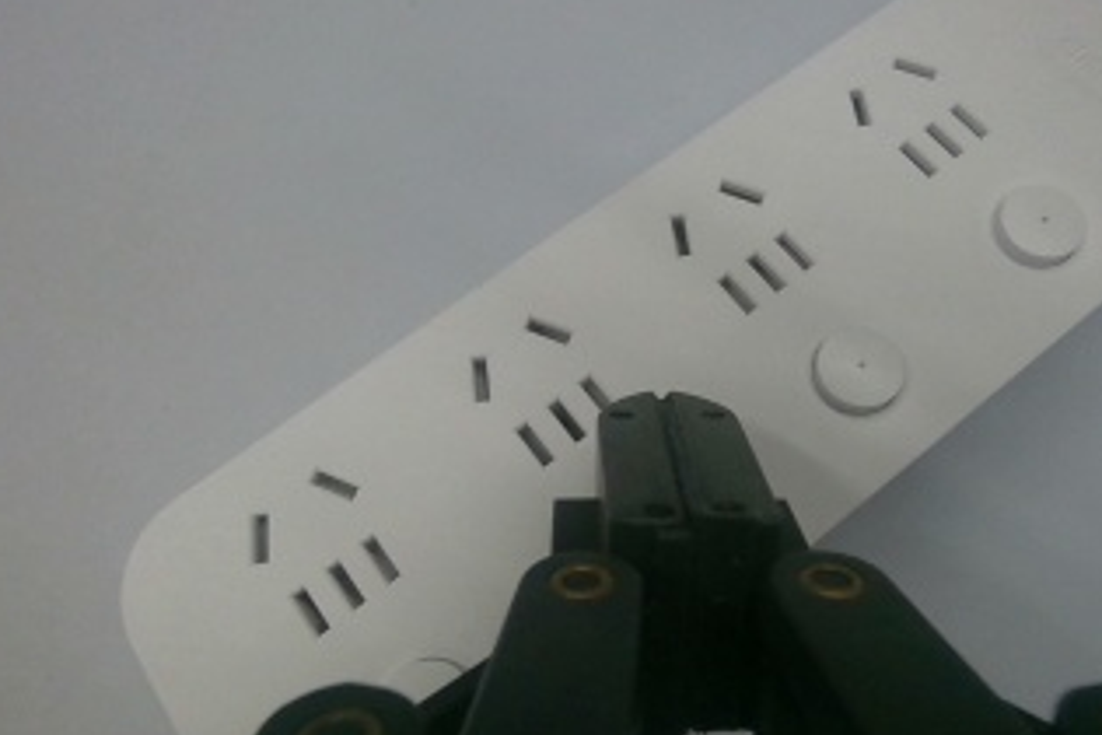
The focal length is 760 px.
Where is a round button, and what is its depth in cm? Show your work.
Position in the image: (1040, 218)
Edges: (1007, 195), (1069, 257)
Size in the image = √((1069 − 1007)² + (257 − 195)²) = 88 px
True size ≈ 1.4 cm
Depth = focal length × true size ÷ size in the image = 760 × 1.4 ÷ 88 = 12.1 cm
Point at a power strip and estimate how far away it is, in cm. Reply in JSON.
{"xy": [830, 274], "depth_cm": 12.6}
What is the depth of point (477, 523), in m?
0.117
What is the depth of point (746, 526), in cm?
7.5
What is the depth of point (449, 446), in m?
0.120
